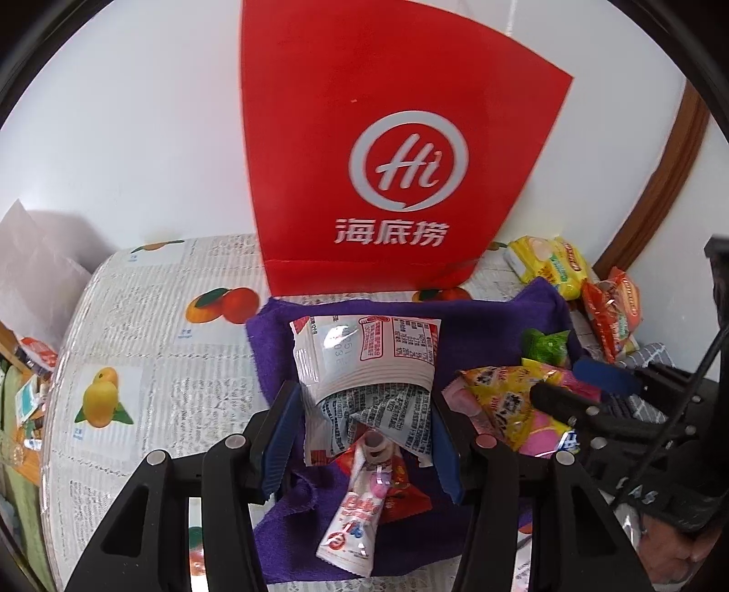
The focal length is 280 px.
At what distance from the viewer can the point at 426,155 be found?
166 millimetres

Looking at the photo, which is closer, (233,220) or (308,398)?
(308,398)

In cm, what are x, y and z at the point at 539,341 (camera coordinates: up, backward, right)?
(-2.5, -23.7, 17.8)

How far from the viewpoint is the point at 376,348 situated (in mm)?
108

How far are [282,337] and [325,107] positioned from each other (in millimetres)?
169

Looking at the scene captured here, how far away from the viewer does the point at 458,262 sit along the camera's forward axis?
274 millimetres

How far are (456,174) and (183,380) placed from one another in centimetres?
28.3

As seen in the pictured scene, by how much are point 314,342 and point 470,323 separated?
19.4 centimetres

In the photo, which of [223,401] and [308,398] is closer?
[308,398]

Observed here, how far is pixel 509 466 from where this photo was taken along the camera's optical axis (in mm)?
61

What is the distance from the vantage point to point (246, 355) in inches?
9.32

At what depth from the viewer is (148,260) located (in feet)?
0.941

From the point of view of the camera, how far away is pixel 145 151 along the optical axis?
20.6 cm

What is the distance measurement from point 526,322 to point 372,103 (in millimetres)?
265

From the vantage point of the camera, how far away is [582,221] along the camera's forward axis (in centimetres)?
38.5

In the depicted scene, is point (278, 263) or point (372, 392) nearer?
point (372, 392)

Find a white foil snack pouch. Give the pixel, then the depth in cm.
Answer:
[365, 360], 10.6 cm

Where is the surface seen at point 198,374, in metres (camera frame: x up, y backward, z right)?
(-0.053, -0.217, -0.145)
